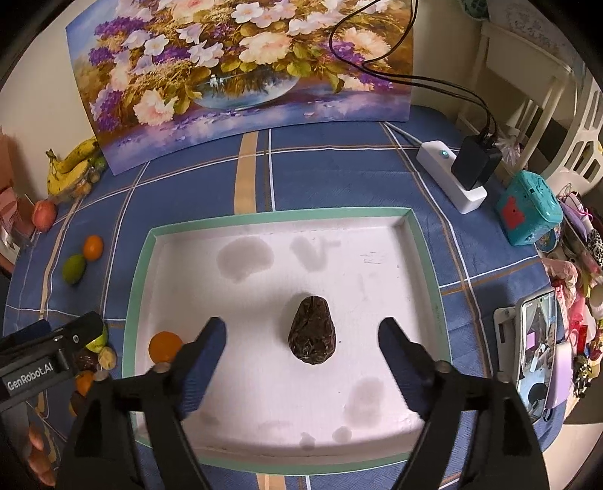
[request] answer left or right: which way must the orange at pixel x=164, y=346 move to be horizontally centred in the image?
[reply] right
[request] Is the width of the dark wrinkled fruit at pixel x=312, y=342 over 1.5cm? (Y/N)
[reply] Y
[request] Given the orange at pixel x=164, y=346, is the white tray at pixel x=273, y=412 left or right of it in the image?
[reply] right
[request] What is the camera-frame offset (left/right, up/down, forward/back) of the dark wrinkled fruit at pixel x=312, y=342 relative to the white tray at pixel x=273, y=412? Use cm.
[reply] 3.2 to the right; 6.9 up; 0.3 back
